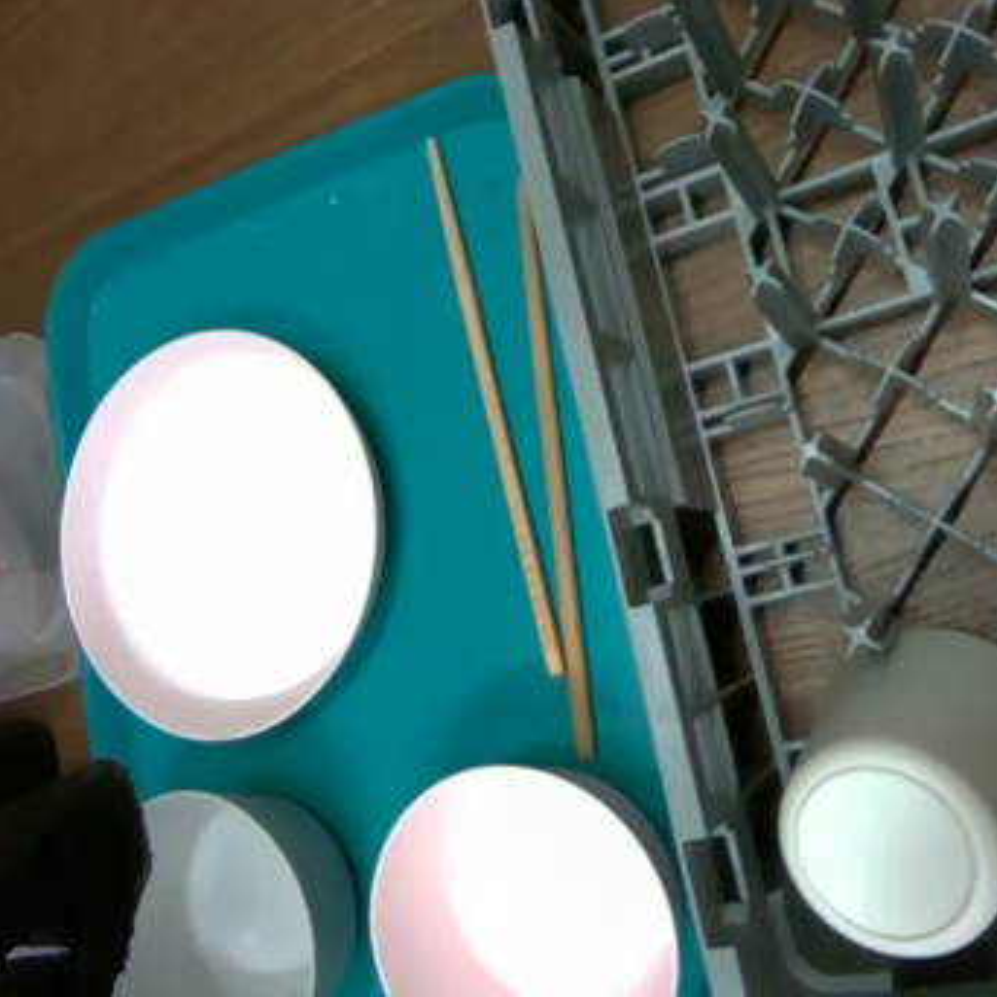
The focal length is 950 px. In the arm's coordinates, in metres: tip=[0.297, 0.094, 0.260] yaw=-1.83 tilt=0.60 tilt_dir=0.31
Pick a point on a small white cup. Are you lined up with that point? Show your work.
Small white cup: pixel (922, 806)
Going straight down, the gripper lands at: (848, 617)
Gap right in the image ≈ 0.027 m
Gap up in the image ≈ -0.035 m
Image right, in the arm's axes = (cos(yaw), sin(yaw)) = (cos(-1.83), sin(-1.83)) = (-0.256, -0.967)
Image up, in the arm's axes = (-sin(yaw), cos(yaw)) = (0.967, -0.256)
Move = gap right × image right + gap up × image up = 0.027 × (-0.256, -0.967) + (-0.035) × (0.967, -0.256) = (-0.041, -0.017) m
Target = tip + move = (0.297, 0.094) + (-0.041, -0.017) = (0.256, 0.077) m
Distance to move = √((-0.041)² + (-0.017)²) = 0.044 m
Lined up (within 0.02 m)? 0.044 ≥ 0.02, so no
